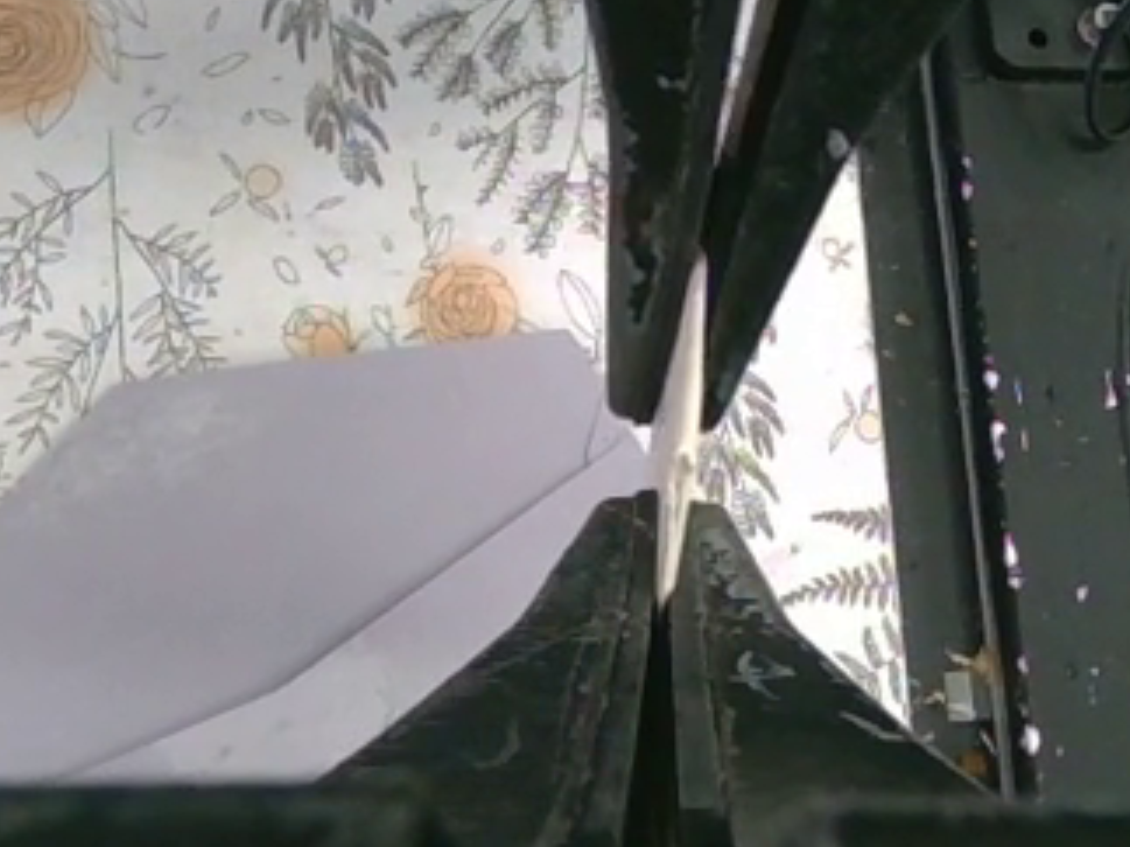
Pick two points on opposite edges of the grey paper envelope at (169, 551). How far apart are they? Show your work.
Physical span ≈ 8.3 cm
Edges: (81, 425), (269, 695)
Apparent span = √((269 - 81)² + (695 - 425)²) = 329 px
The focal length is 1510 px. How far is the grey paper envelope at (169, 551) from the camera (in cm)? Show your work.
Distance from the camera = focal length · physical span / apparent span = 1510 · 8.3 / 329 = 38.1 cm
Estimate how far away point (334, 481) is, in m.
0.386
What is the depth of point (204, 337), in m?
0.390
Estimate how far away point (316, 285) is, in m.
0.399
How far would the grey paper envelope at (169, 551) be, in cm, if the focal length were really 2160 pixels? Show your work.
Distance from the camera = focal length · physical span / apparent span = 2160 · 8.3 / 329 = 54.5 cm
